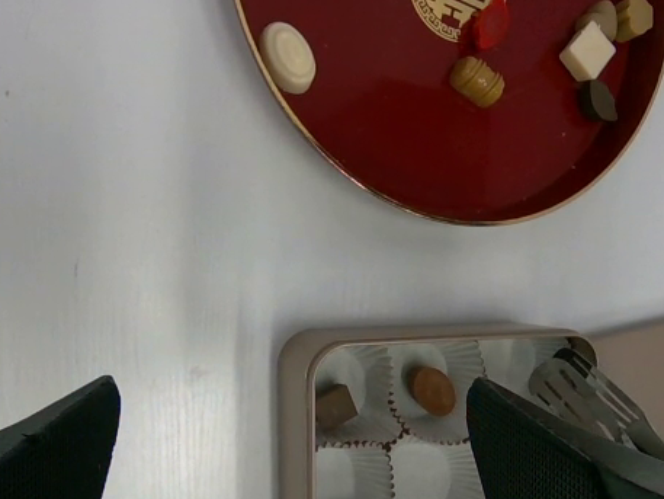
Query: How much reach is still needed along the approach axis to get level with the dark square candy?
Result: 0.092 m
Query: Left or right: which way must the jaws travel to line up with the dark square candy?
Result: right
